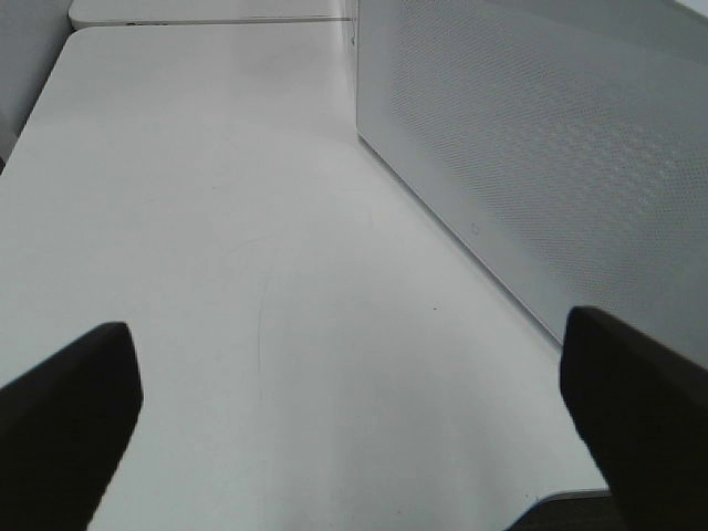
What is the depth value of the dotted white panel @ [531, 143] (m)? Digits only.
0.334
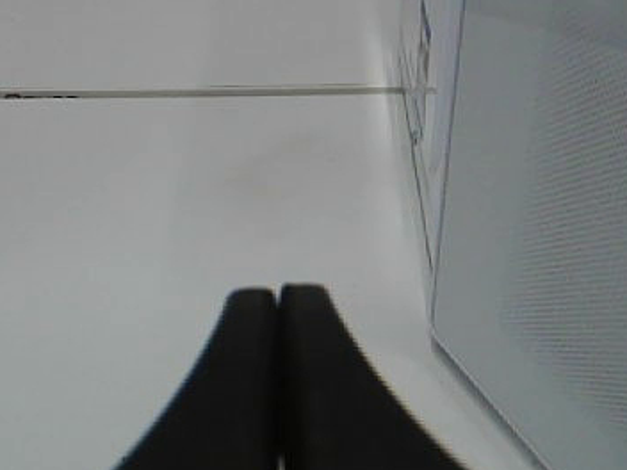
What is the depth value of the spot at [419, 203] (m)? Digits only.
0.507
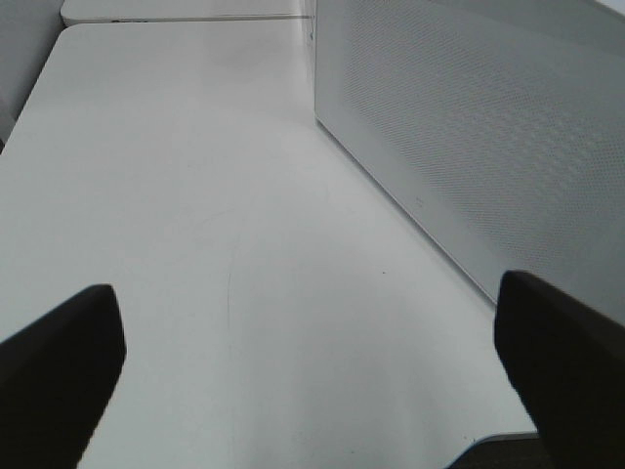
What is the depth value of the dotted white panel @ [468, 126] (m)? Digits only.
0.335
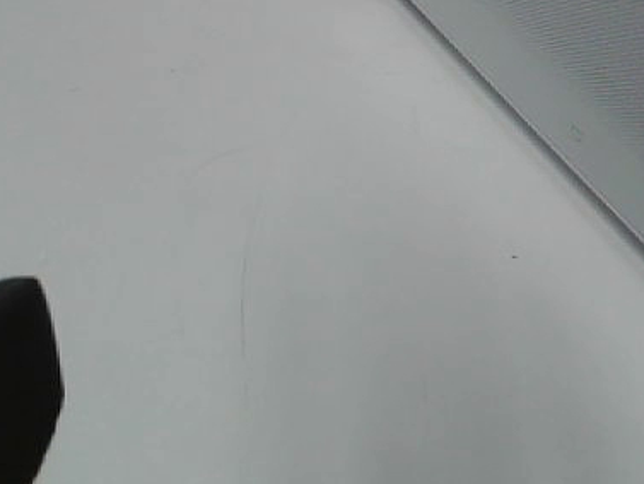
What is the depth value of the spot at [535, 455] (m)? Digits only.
0.363
